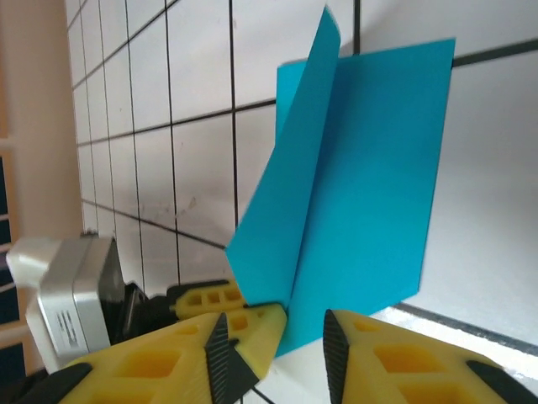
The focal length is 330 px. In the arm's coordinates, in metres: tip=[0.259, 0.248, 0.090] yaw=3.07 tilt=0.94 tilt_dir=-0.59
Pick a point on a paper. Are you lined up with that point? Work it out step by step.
Paper: at (368, 201)
Spot straight below the gripper: (412, 276)
Error right in the image ≈ -0.020 m
Error up in the image ≈ 0.032 m
Image right, in the arm's axes = (cos(yaw), sin(yaw)) = (cos(3.07), sin(3.07)) = (-0.997, 0.072)
Image up, in the arm's axes = (-sin(yaw), cos(yaw)) = (-0.072, -0.997)
Move = error right × image right + error up × image up = -0.020 × (-0.997, 0.072) + 0.032 × (-0.072, -0.997) = (0.018, -0.033) m
Goal = tip + move = (0.259, 0.248) + (0.018, -0.033) = (0.277, 0.215) m
Length of the move = √(0.018² + (-0.033)²) = 0.038 m
Lined up (within 0.02 m)? 0.038 ≥ 0.02, so no
